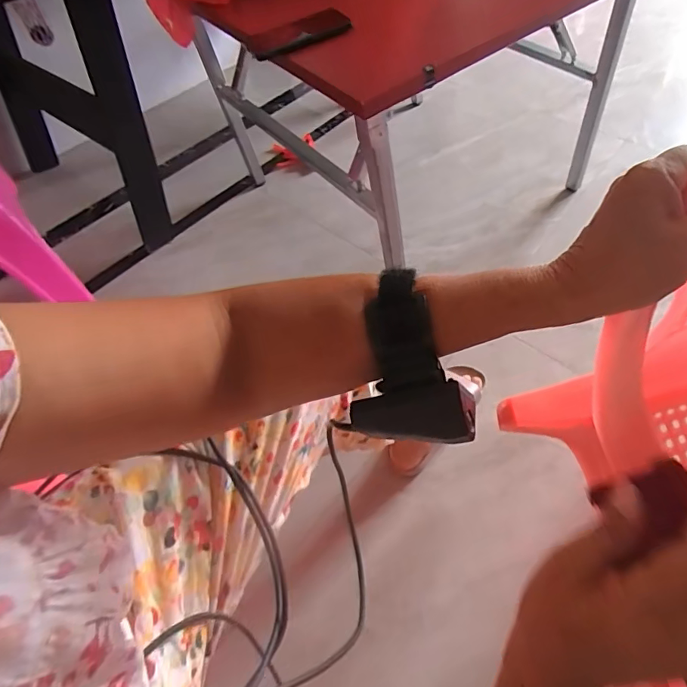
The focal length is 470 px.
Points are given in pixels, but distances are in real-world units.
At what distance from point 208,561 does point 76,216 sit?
1252 mm

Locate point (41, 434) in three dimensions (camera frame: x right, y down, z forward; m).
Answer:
(-0.125, 0.035, 0.229)

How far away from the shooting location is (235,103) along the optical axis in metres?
1.025

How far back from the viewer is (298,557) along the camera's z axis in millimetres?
822

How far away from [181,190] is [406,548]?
110.0 cm

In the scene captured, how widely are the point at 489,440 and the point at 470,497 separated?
0.099 metres

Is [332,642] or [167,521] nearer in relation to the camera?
[167,521]

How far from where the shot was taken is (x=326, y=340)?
276 millimetres

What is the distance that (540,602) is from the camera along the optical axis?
0.249 metres

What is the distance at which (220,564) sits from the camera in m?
0.458

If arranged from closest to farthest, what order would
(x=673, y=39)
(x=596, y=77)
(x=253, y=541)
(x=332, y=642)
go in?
1. (x=253, y=541)
2. (x=332, y=642)
3. (x=596, y=77)
4. (x=673, y=39)

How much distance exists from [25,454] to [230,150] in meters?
1.387

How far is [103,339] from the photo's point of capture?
243 millimetres

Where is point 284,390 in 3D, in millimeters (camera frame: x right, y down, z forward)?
(-32, 24, 291)

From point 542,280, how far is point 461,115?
1.437m

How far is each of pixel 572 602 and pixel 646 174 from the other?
214 mm

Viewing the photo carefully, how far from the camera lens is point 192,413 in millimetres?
273

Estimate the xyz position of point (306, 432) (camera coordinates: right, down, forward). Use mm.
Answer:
(-33, 85, 514)

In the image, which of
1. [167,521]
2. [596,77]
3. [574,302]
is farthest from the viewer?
[596,77]

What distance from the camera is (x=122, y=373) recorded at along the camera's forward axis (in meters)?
0.242

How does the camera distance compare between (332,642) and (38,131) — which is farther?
(38,131)

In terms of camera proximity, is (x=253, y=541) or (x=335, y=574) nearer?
(x=253, y=541)

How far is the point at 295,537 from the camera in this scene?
2.739 feet
